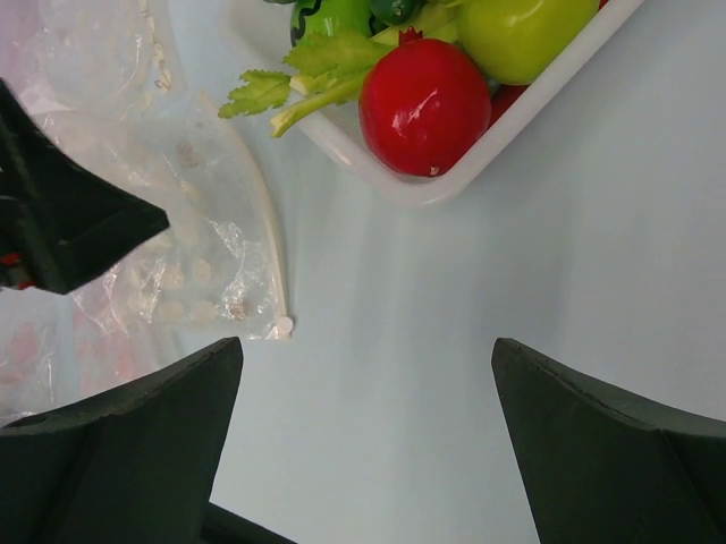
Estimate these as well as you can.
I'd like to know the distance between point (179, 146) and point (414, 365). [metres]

Close to 0.366 metres.

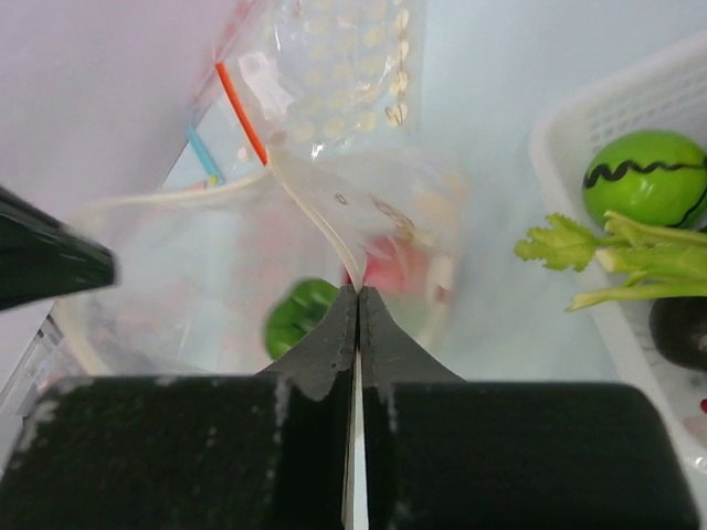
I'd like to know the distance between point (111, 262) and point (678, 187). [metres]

Close to 0.358 metres.

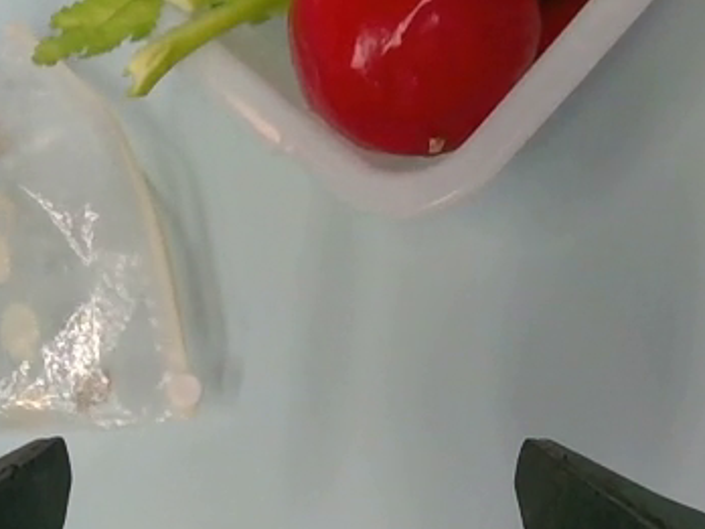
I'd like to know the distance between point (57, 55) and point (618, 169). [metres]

Close to 0.222 metres.

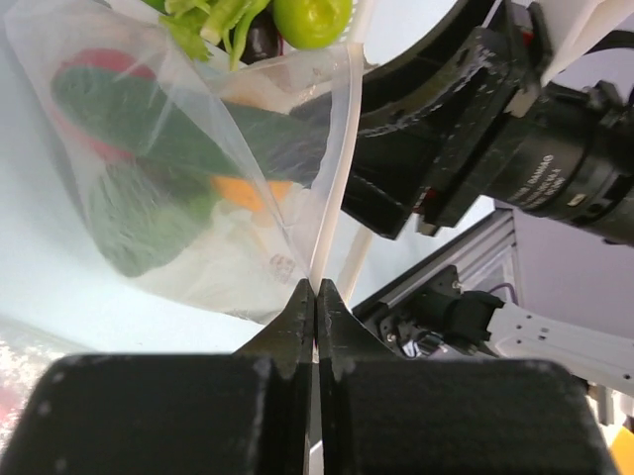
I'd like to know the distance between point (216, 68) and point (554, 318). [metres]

Close to 0.837 metres.

